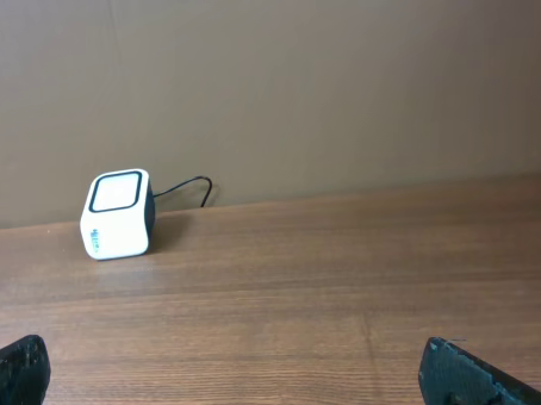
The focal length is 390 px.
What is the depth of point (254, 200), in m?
0.650
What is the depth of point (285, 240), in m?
0.513
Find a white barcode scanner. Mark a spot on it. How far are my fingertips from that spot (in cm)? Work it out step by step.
Where the fingertips would meet: pixel (233, 354), depth: about 9.5 cm
White barcode scanner: pixel (120, 212), depth: about 51.9 cm
Ahead = object depth - fingertip depth = 51.9 - 9.5 = 42.4 cm
Right of the fingertips: about -15.2 cm
Down from the fingertips: about -3.5 cm
Total distance = sqrt(ahead^2 + right^2 + down^2) = sqrt(42.4^2 + (-15.2)^2 + (-3.5)^2) = 45.2 cm
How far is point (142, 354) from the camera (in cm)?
36.1
